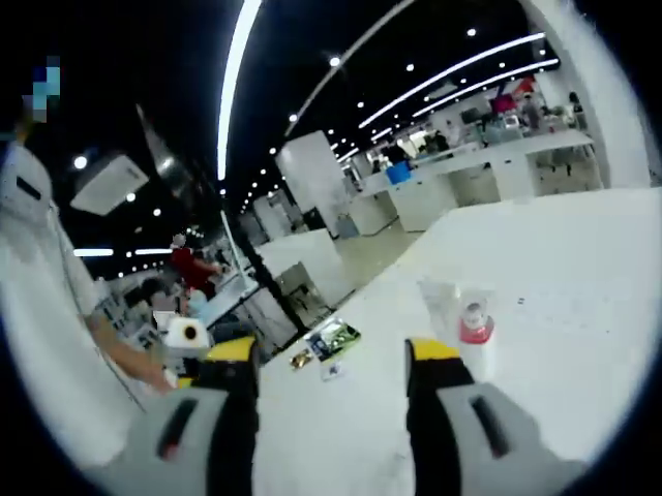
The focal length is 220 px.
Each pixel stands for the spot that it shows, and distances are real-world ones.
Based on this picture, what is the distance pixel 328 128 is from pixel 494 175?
438.3 cm

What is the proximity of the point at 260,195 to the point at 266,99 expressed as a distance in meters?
2.96

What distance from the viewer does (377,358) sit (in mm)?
391

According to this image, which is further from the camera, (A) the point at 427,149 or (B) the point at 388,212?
(A) the point at 427,149

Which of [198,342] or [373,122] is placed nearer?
[198,342]

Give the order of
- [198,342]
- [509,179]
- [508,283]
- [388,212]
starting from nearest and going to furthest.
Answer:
[198,342] → [508,283] → [509,179] → [388,212]

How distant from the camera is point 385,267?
248.1 cm

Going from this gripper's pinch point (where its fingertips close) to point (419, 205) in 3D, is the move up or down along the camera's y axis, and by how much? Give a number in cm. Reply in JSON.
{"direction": "up", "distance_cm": 58.6}

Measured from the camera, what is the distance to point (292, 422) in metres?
0.31

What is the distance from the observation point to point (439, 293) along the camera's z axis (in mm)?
221

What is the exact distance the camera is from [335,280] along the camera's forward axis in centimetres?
220.8

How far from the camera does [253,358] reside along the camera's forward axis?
8.9 cm

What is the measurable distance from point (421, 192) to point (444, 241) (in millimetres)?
2048

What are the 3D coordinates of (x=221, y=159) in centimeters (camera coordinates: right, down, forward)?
(-197.7, -154.7, 331.4)

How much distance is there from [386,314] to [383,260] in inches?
86.95

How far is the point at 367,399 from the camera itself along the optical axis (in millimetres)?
303

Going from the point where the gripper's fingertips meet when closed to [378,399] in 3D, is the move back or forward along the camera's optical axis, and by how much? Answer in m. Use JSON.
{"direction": "forward", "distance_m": 0.165}

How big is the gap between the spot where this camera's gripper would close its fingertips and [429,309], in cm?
16.4

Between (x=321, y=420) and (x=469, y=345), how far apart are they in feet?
0.93

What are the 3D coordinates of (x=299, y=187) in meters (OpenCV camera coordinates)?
(-0.740, -1.321, 4.765)

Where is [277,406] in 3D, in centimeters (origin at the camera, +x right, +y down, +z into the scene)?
(-11.7, 34.8, 36.3)

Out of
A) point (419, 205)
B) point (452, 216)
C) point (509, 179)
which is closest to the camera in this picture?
point (452, 216)

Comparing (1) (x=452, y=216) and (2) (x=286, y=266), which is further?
(2) (x=286, y=266)

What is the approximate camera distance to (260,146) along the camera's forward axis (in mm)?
4126

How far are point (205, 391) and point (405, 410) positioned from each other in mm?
318

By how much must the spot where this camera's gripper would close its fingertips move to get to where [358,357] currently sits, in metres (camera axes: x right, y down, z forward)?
(0.045, 0.185, 0.294)

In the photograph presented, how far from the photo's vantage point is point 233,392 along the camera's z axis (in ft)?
0.20
